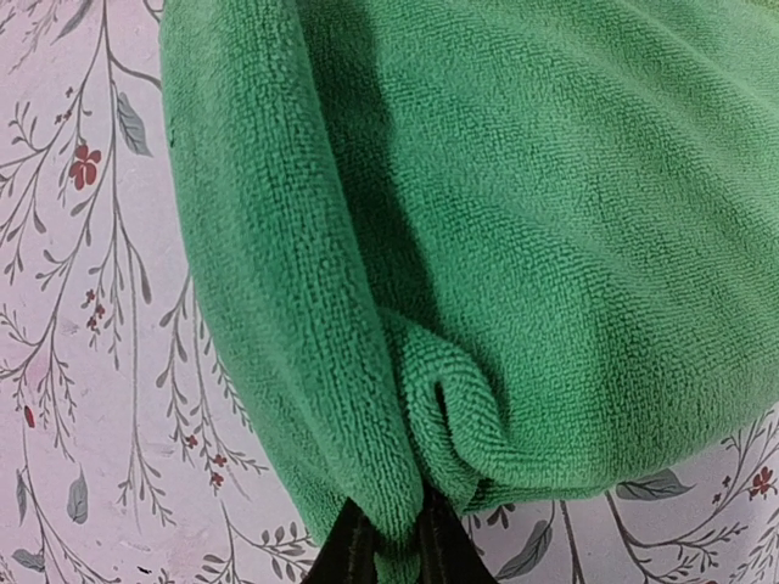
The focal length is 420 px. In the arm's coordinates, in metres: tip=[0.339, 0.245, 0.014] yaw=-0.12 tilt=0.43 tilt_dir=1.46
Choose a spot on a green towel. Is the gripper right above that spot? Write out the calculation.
Green towel: at (480, 224)
Spot straight below the gripper: (396, 483)
Gap right in the image ≈ 0.019 m
Gap up in the image ≈ 0.065 m
Image right, in the arm's axes = (cos(yaw), sin(yaw)) = (cos(-0.12), sin(-0.12)) = (0.993, -0.120)
Image up, in the arm's axes = (-sin(yaw), cos(yaw)) = (0.120, 0.993)
Move = gap right × image right + gap up × image up = 0.019 × (0.993, -0.120) + 0.065 × (0.120, 0.993) = (0.027, 0.062) m
Goal = tip + move = (0.339, 0.245) + (0.027, 0.062) = (0.366, 0.307) m
Distance to move = √(0.027² + 0.062²) = 0.068 m
Lined up (within 0.02 m)? 0.068 ≥ 0.02, so no
